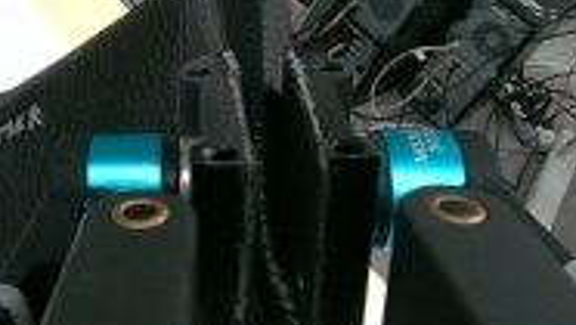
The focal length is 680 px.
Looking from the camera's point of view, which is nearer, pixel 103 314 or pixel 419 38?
pixel 103 314

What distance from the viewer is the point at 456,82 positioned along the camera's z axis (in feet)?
5.250

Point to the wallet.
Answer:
(103, 85)

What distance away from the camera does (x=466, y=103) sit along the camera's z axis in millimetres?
1611

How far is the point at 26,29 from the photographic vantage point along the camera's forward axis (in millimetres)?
353

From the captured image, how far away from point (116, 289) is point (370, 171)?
0.039 m

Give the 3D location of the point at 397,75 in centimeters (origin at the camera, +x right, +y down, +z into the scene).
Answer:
(24.5, -20.0, 158.0)

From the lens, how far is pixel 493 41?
1.524 meters

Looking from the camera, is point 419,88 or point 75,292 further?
point 419,88

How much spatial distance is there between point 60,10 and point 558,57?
6.808 ft

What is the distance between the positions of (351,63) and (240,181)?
1436 millimetres

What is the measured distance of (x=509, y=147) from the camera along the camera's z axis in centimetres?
175.9

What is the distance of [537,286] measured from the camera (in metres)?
0.065

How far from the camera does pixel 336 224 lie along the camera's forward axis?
0.297 ft

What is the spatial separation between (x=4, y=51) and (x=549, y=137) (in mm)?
1682

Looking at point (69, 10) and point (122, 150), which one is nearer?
point (122, 150)

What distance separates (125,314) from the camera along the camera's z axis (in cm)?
5.9

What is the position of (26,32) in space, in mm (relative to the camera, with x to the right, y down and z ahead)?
(-143, -71, 350)
